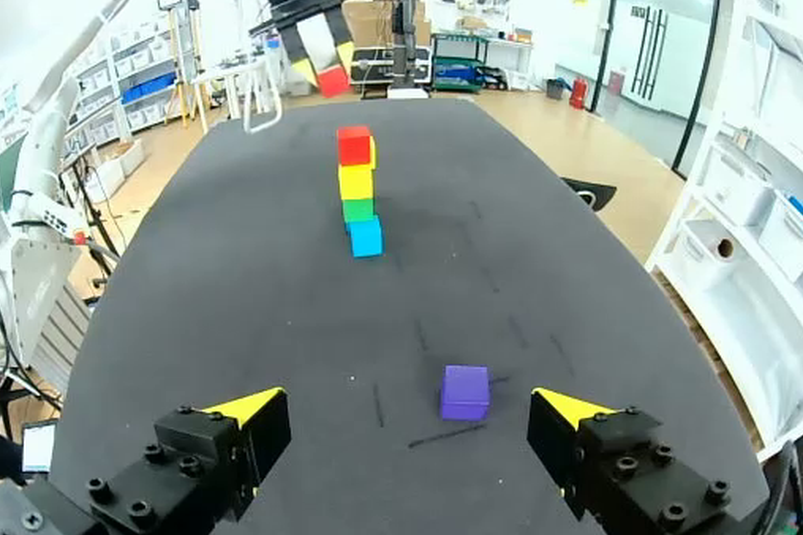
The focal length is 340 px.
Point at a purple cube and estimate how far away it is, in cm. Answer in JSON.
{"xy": [465, 383], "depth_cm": 21.2}
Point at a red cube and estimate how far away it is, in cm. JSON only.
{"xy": [353, 138], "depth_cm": 28.2}
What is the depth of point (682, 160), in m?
2.402
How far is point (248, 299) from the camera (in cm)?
29.3
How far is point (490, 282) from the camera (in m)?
0.322
